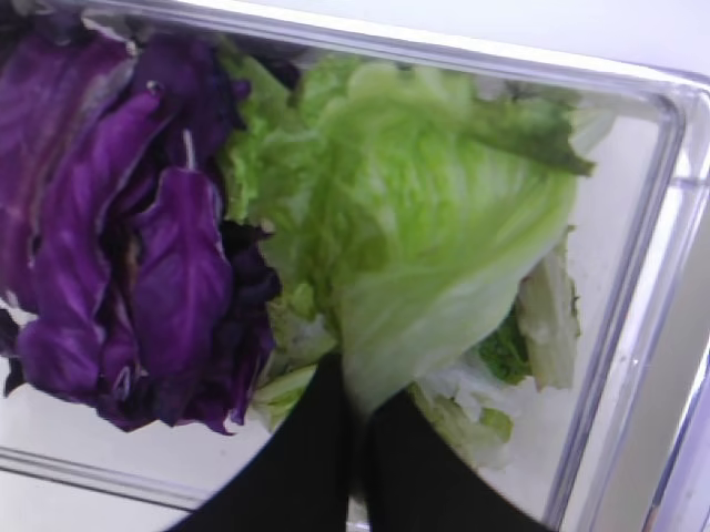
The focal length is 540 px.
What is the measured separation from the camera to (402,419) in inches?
3.49

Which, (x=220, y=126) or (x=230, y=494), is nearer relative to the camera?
(x=230, y=494)

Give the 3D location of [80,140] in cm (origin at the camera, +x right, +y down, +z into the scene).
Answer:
(-7.6, -3.0, 14.9)

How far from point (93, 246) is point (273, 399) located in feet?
0.233

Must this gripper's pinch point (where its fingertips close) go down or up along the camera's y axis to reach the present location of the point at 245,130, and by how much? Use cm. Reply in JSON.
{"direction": "up", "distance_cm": 6.3}

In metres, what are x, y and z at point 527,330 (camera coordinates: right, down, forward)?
(0.047, 0.023, 0.150)

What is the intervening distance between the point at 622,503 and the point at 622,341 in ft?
0.214

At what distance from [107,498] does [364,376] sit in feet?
0.570

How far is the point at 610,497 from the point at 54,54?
230 mm

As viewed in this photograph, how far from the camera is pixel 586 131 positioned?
0.141m

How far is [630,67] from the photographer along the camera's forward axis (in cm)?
13.9

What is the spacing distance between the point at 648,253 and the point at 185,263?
0.142 metres

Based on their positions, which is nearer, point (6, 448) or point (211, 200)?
point (211, 200)

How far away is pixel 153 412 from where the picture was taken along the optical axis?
0.556 feet

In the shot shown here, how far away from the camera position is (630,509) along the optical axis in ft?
0.659

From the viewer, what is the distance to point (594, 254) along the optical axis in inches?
6.93

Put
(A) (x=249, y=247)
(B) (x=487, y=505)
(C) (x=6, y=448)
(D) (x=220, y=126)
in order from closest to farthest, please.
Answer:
(B) (x=487, y=505) → (D) (x=220, y=126) → (A) (x=249, y=247) → (C) (x=6, y=448)

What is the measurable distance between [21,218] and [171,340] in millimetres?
55

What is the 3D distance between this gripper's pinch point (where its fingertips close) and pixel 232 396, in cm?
7.1

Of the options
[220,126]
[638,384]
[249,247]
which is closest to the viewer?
[220,126]

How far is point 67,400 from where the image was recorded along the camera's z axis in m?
0.177

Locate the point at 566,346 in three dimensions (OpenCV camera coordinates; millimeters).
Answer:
(56, 26, 147)

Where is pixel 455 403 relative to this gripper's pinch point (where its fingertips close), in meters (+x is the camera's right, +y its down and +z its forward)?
(0.030, 0.015, 0.049)

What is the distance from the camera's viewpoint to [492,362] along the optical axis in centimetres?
16.2

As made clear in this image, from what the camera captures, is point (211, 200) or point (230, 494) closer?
point (230, 494)

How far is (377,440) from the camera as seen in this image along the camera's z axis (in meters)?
0.084

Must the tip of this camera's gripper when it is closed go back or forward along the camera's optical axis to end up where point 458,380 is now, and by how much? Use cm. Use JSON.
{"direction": "forward", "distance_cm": 4.5}
